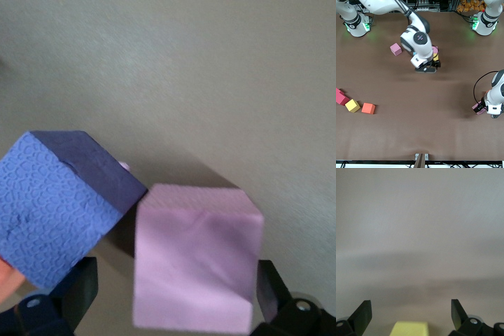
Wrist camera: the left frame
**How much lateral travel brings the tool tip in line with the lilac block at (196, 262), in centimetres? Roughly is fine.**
My estimate is 1 centimetre right.

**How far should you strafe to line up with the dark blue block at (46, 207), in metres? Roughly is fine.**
Best guess: 0.06 metres left.

